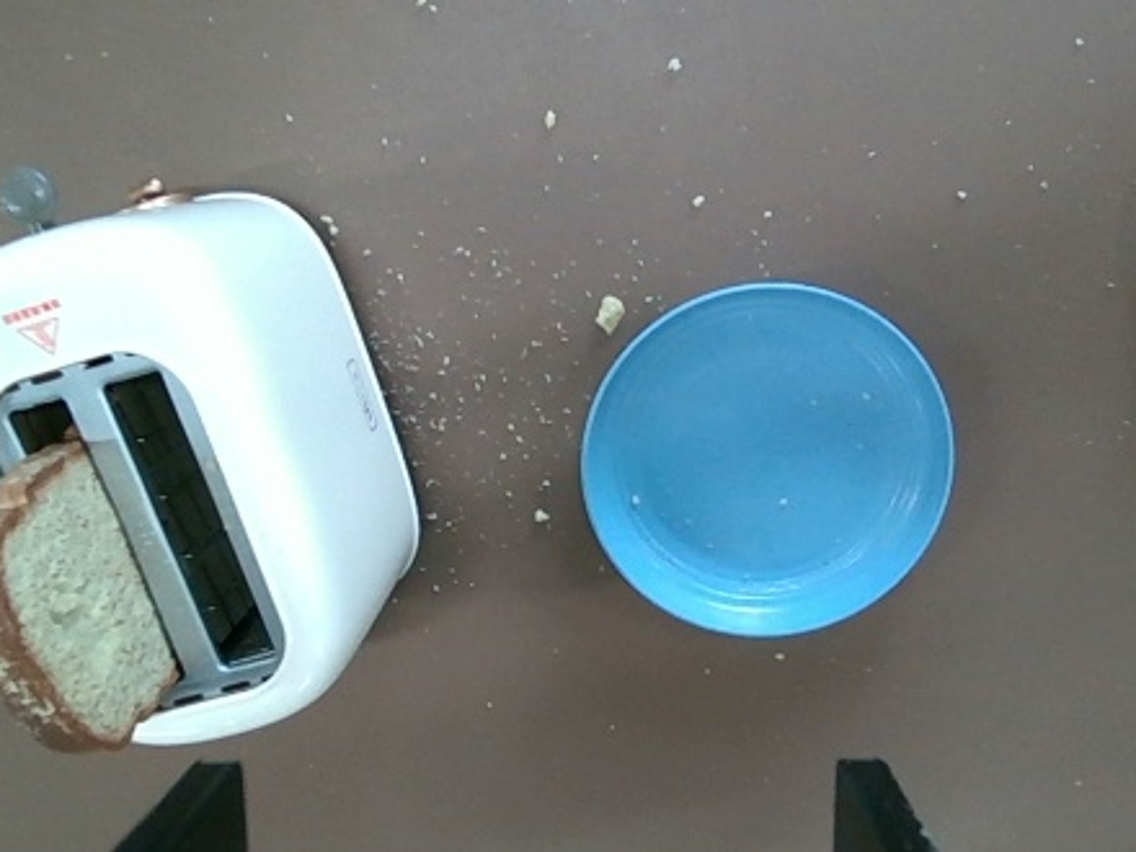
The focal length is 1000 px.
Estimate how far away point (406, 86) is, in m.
0.510
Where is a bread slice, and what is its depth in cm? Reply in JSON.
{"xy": [68, 636], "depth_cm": 36.0}
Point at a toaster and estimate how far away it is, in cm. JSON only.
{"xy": [176, 329], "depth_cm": 38.1}
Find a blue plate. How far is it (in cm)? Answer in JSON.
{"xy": [768, 445], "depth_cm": 54.8}
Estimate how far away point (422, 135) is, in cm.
51.6
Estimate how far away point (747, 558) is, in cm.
56.5
